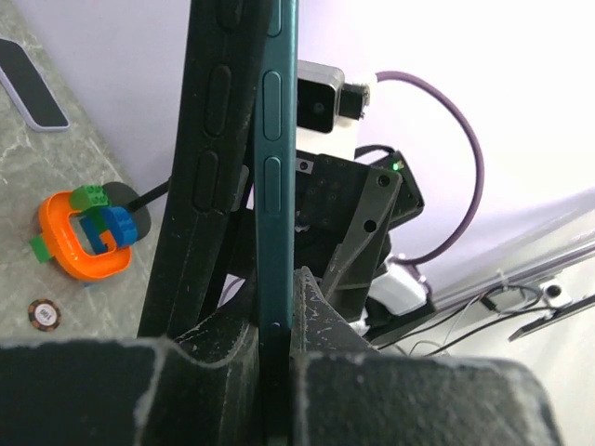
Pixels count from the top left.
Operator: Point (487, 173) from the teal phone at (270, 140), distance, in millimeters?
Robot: around 819 mm
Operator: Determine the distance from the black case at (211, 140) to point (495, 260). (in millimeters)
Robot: around 903 mm
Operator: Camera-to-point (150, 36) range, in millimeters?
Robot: around 716 mm
